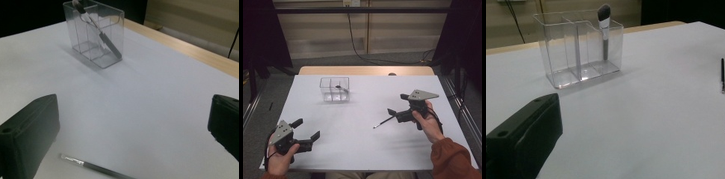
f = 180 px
How far is the makeup brush @ column 604, row 28 located from the spot at pixel column 716, row 6? Roughly is fine. 114 centimetres
distance the spot at pixel column 619, row 33 and the spot at pixel column 688, row 31
Roughly is fine. 38 centimetres
The makeup brush @ column 604, row 28 is how far from the camera? Roughly is fine. 28 centimetres
How far from the camera would you say the spot at pixel column 688, row 31 is? Roughly is fine. 56 centimetres
What distance separates the spot at pixel column 654, row 134 from the camera? Roughly is fine. 22 centimetres
Is the spot at pixel column 716, row 6 farther from the camera than the spot at pixel column 535, row 4, or is it the other way around? the spot at pixel column 535, row 4
What's the as-the-crow-flies distance from the spot at pixel column 578, row 26 to the spot at pixel column 491, row 54? Roughly is fine. 30 centimetres
Please compare the spot at pixel column 578, row 26 and the spot at pixel column 619, row 33 and say which is nearer to the camera. the spot at pixel column 578, row 26
